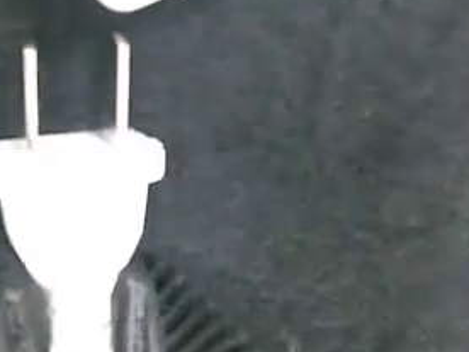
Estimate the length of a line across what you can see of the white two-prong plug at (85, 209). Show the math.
True size: about 2.2 cm
Edge pixels: (7, 236), (147, 189)
Size in the image = sqrt((147 - 7)^2 + (236 - 189)^2) = 148 px
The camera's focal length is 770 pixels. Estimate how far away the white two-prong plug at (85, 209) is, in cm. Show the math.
Depth = focal length * true size / size in the image = 770 * 2.2 / 148 = 11.4 cm
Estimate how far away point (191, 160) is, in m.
0.12
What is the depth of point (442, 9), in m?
0.11
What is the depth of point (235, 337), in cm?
10.4
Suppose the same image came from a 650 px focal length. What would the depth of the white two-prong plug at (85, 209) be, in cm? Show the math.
Depth = focal length * true size / size in the image = 650 * 2.2 / 148 = 9.7 cm
